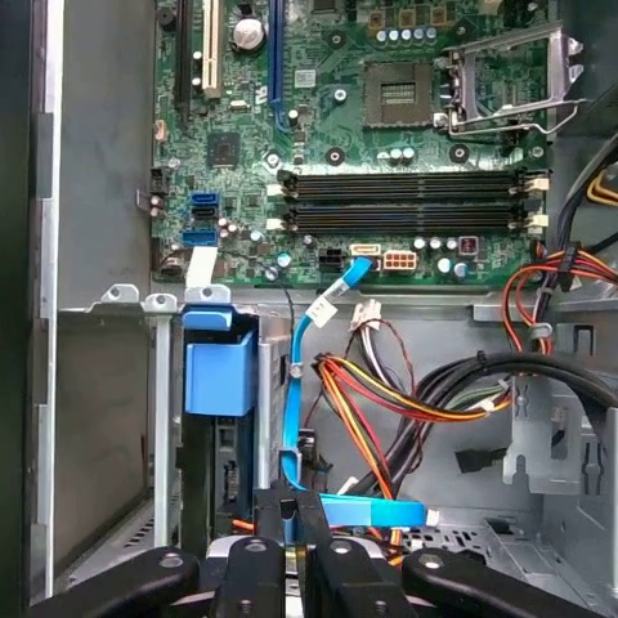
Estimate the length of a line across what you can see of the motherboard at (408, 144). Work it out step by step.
Physical size ≈ 24.3 cm
Opposite edges: (155, 144), (547, 144)
Apparent size = 547 - 155 = 392 px
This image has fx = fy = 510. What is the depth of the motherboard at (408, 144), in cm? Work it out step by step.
Distance = focal length × physical size / apparent size = 510 × 24.3 / 392 = 31.6 cm
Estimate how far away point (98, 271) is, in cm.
27.5
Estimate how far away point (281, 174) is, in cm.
30.3
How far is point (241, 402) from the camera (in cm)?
18.6
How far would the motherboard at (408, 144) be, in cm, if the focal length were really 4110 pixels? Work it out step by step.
Distance = focal length × physical size / apparent size = 4110 × 24.3 / 392 = 254.8 cm
